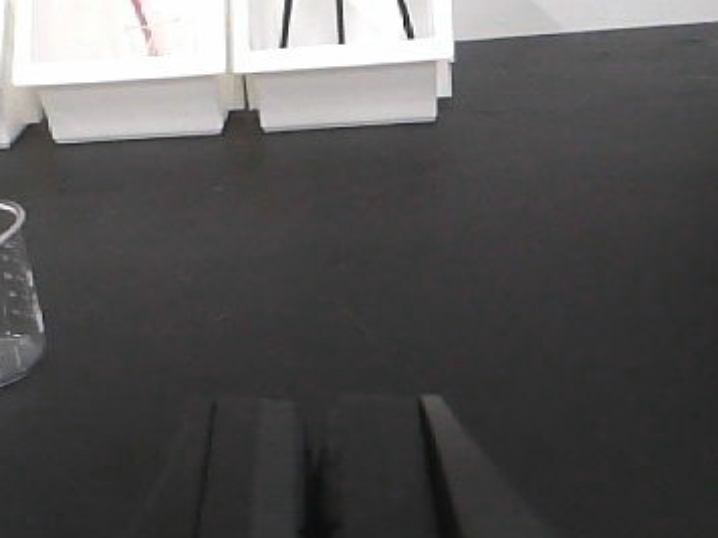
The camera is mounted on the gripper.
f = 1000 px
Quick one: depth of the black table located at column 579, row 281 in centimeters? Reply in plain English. By my estimate, the black table located at column 579, row 281 is 51.4 centimetres from the camera.
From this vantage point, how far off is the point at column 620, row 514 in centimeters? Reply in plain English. The point at column 620, row 514 appears at a camera distance of 36.8 centimetres.
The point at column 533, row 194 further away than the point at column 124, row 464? Yes.
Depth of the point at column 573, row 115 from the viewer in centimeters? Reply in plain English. The point at column 573, row 115 has a depth from the camera of 72.2 centimetres.
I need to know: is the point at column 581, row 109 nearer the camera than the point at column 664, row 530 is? No.
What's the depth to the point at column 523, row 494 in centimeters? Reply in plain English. In this image, the depth of the point at column 523, row 494 is roughly 37.9 centimetres.
